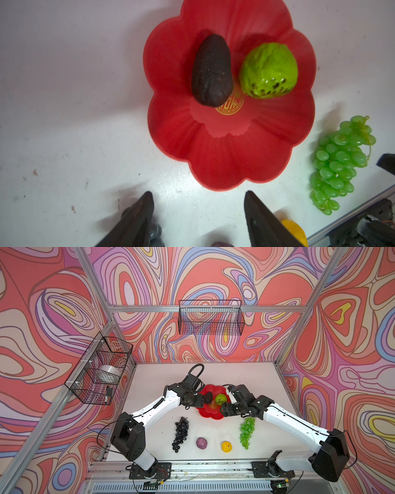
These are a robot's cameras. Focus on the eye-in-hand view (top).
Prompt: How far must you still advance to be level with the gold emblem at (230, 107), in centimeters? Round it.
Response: around 16 cm

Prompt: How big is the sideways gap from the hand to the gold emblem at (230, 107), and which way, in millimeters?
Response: 57 mm to the right

